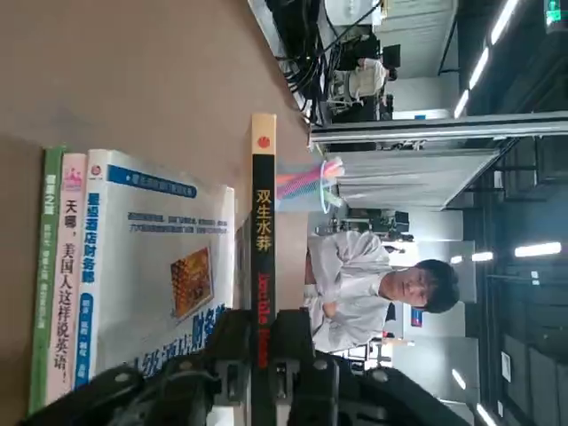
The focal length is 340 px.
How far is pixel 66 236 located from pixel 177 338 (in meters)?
0.108

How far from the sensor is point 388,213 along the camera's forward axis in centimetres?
667.7

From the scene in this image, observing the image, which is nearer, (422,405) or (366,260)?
(422,405)

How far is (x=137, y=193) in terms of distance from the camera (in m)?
0.208

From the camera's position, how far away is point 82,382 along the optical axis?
0.590 feet

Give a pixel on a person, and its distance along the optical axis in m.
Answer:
(373, 284), 1.370 m

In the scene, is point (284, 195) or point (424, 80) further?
point (424, 80)

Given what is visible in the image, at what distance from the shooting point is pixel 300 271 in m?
0.820

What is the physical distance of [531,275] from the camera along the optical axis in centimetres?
471.4

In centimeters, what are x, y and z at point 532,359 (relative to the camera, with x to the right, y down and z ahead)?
(331.3, 192.9, 457.8)

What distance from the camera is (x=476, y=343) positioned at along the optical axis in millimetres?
5989

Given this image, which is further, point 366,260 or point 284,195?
point 366,260

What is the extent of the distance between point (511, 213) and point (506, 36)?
8.253 feet

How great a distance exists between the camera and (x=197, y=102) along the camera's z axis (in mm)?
364

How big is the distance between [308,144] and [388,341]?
6.088 metres

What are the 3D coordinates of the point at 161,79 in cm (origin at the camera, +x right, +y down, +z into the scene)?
(-11.2, -12.2, 30.4)

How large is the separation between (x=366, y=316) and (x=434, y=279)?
299 mm

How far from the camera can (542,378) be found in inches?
170.35
